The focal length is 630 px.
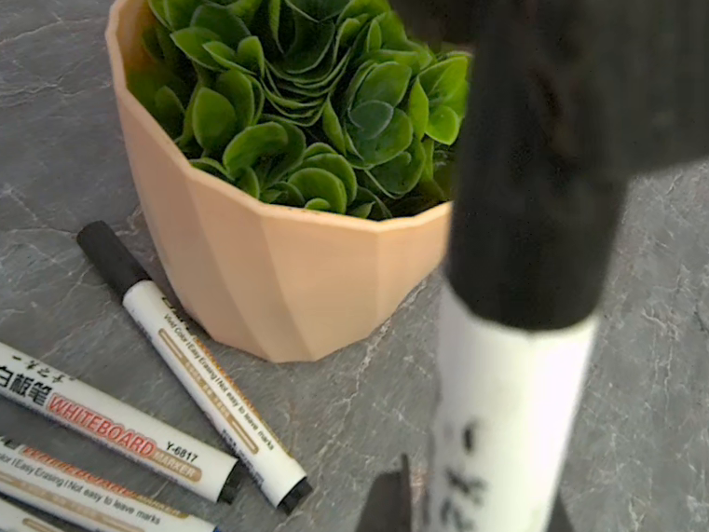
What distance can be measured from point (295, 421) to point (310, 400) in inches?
0.40

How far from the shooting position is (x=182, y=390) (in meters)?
0.27

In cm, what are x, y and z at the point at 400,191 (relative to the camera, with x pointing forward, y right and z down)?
(21.2, 1.7, -2.4)

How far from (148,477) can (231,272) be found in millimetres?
92

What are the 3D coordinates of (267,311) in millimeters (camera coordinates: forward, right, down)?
(223, -27, 12)

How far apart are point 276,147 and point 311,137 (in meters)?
0.01

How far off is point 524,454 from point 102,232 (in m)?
0.25

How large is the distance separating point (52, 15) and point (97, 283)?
0.16 meters

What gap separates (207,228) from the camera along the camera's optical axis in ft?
0.61

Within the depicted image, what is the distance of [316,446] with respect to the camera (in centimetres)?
27.0

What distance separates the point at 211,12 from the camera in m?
0.20

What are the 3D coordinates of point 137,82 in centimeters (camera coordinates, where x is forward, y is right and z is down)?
(20.8, -6.8, -5.6)

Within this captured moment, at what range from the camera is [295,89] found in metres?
0.20

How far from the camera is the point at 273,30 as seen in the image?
0.677 ft

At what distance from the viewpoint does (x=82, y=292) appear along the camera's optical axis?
28.2 cm

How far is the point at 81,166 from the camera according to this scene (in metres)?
0.31

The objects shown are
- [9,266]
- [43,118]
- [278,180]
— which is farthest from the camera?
[43,118]

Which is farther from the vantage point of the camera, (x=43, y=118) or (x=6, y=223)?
(x=43, y=118)

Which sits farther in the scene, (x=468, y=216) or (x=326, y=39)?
(x=326, y=39)

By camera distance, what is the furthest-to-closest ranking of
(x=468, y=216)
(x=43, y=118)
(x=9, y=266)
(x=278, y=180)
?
1. (x=43, y=118)
2. (x=9, y=266)
3. (x=278, y=180)
4. (x=468, y=216)

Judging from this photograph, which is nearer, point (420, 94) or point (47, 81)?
point (420, 94)

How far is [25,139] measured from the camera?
1.022ft

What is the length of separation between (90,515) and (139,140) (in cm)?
12.1
